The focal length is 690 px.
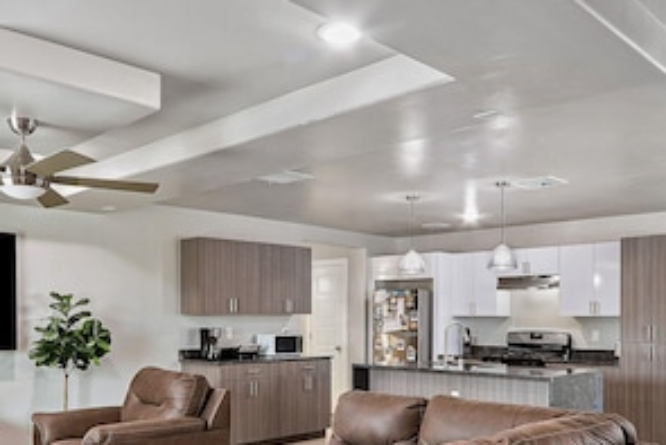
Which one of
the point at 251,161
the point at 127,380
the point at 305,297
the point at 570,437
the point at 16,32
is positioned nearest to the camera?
the point at 570,437

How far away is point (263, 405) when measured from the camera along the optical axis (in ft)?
22.0

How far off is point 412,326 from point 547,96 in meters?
5.59

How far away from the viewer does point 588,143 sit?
4321 mm

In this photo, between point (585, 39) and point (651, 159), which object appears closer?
point (585, 39)

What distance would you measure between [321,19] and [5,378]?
14.6ft

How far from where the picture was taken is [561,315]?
23.7ft

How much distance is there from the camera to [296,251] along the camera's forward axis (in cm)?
763

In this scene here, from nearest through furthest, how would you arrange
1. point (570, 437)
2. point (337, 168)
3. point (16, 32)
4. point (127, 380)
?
point (570, 437)
point (16, 32)
point (337, 168)
point (127, 380)

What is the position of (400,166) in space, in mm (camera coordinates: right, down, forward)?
(468, -374, 4929)

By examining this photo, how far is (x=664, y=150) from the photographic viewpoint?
4477 millimetres

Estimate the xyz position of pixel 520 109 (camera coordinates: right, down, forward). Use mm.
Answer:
(849, -497, 3254)

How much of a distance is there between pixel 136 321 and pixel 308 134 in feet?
11.9

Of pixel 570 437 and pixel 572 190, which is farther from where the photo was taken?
pixel 572 190

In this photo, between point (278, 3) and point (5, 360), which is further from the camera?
point (5, 360)

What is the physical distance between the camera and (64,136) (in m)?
3.89

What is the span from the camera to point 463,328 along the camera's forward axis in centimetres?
813

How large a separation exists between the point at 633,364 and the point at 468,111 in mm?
4213

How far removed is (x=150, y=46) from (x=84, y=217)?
366cm

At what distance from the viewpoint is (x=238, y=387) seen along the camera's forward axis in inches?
257

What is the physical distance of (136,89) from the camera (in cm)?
315

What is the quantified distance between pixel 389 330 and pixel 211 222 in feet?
8.81

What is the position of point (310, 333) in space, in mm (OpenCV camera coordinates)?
(-304, 1478, 8982)
